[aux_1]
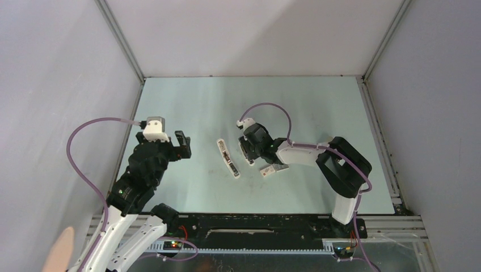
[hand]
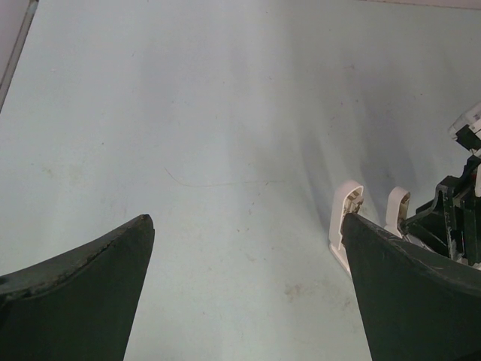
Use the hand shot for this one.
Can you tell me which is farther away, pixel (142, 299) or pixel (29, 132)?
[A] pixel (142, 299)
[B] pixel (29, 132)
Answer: B
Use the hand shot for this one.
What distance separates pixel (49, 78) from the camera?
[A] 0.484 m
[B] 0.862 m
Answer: A
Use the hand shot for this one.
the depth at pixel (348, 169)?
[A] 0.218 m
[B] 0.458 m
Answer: B
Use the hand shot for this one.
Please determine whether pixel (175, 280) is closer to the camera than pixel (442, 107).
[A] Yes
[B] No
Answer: A
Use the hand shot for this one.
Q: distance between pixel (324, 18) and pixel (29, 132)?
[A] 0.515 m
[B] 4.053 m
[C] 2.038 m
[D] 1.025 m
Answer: A
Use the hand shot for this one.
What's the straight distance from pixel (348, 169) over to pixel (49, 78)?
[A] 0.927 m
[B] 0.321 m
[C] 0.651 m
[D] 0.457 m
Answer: D
